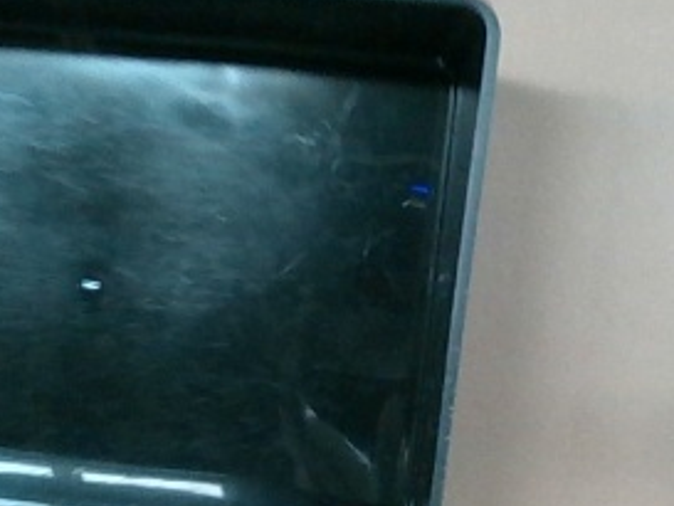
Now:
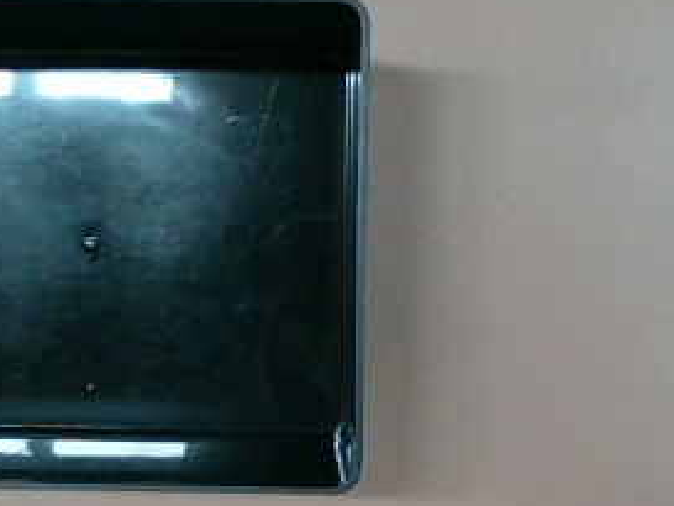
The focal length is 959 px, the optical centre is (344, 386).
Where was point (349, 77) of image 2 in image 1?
[455, 95]
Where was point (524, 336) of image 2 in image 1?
[656, 464]
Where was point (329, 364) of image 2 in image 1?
[391, 474]
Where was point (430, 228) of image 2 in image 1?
[545, 309]
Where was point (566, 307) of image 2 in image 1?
out of view
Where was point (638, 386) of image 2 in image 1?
out of view
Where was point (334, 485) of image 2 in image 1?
out of view
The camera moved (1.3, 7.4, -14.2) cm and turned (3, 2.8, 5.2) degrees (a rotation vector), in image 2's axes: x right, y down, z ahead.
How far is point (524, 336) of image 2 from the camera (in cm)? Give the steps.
Same point in image 1: (656, 464)
Lens distortion: small
Without the rotation = (656, 464) rotated by (-3, -2.8, -5.2) degrees = (614, 487)
Disparity in y = 487 - 336 = 151 px
Pixels from centre = 487 - 386 = 101 px
Depth = (focal length * move down - pixels from centre * move ahead) / disparity = (959 * 7.4 - 101 * (-14.2)) / 151 = (7096.6 - (-1434.2)) / 151 = 8530.8 / 151 = 56.5 cm
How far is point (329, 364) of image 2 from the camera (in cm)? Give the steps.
Same point in image 1: (391, 474)
Lens distortion: small
Without the rotation = (391, 474) rotated by (-3, -2.8, -5.2) degrees = (354, 522)
Disparity in y = 522 - 364 = 158 px
Pixels from centre = 522 - 386 = 136 px
Depth = (focal length * move down - pixels from centre * move ahead) / disparity = (959 * 7.4 - 136 * (-14.2)) / 158 = (7096.6 - (-1931.2)) / 158 = 9027.8 / 158 = 57.1 cm
